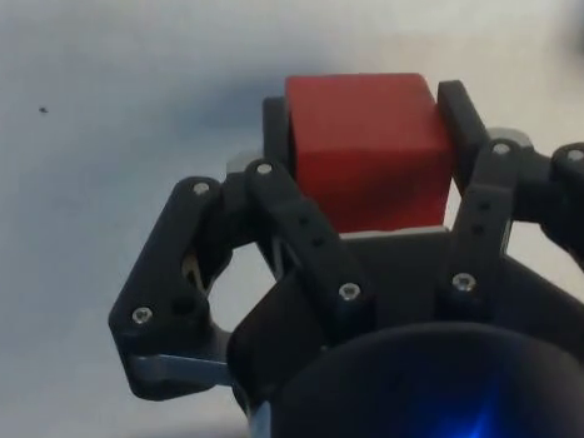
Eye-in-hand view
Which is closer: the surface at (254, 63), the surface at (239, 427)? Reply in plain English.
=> The surface at (254, 63) is in front.
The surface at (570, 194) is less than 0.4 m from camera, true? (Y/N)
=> Y
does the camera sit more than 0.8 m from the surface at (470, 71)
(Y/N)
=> N
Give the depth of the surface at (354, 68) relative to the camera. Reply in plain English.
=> The camera is 0.319 m from the surface at (354, 68).
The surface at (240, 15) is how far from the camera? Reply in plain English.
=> I'd say 0.300 m.
